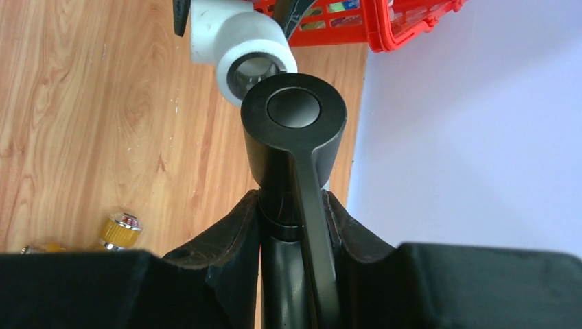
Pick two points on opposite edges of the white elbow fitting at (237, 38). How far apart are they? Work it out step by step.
Real size ≈ 4.3 cm
Edge pixels: (198, 62), (272, 19)
Size in the image = √((272 − 198)² + (62 − 19)²) = 86 px
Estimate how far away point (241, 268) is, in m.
0.083
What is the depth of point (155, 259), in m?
0.039
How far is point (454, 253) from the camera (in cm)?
3.4
